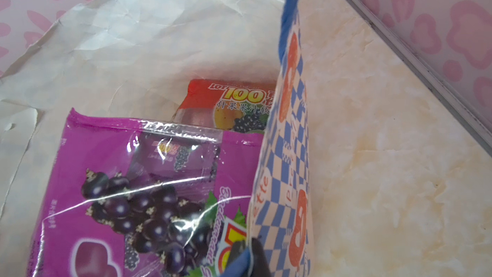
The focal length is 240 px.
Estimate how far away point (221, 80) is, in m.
0.26
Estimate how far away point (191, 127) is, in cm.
13.9
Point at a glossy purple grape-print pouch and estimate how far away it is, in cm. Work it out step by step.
Position in the image: (142, 221)
Edges: (38, 218), (232, 243)
Apparent span = sqrt((232 - 38)**2 + (243 - 218)**2) = 196 px
Real span ~ 10.7 cm
Depth = focal length * real span / apparent span = 240 * 10.7 / 196 = 13.1 cm
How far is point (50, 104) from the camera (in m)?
0.21
